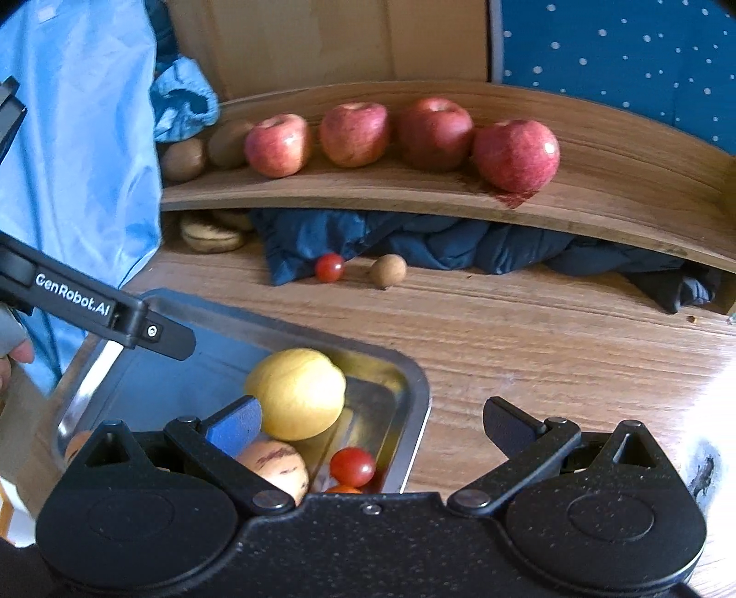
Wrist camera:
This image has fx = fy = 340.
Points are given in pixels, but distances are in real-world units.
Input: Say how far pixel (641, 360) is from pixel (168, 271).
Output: approximately 46.6 cm
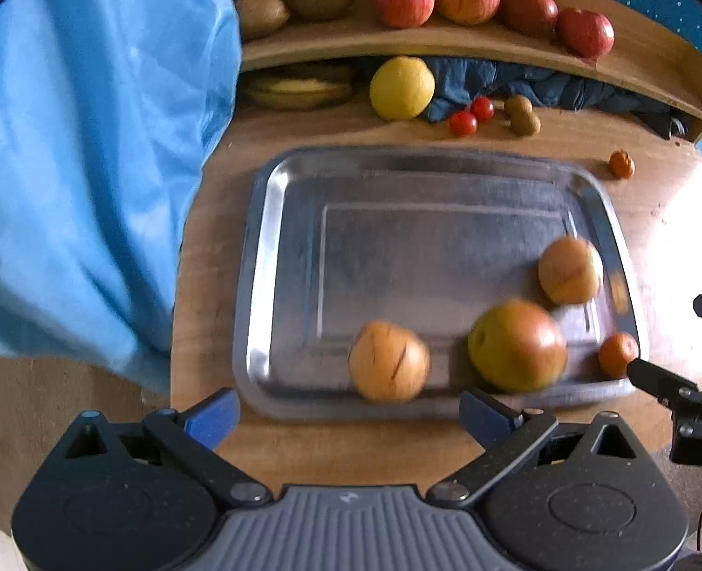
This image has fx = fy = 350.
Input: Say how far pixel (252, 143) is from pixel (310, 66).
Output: approximately 9.7 cm
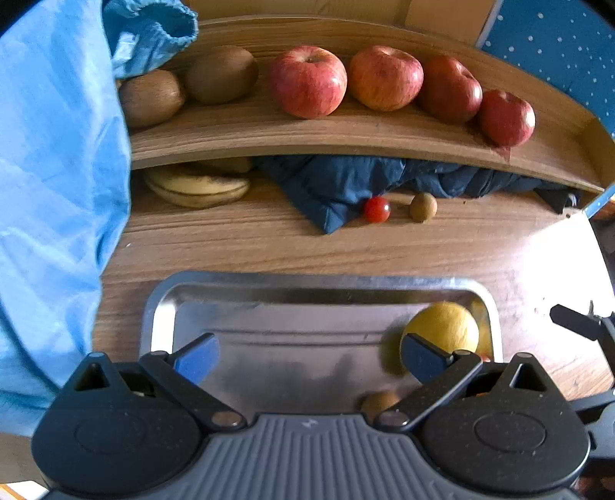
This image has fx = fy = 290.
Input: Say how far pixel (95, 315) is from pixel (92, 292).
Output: approximately 2.4 cm
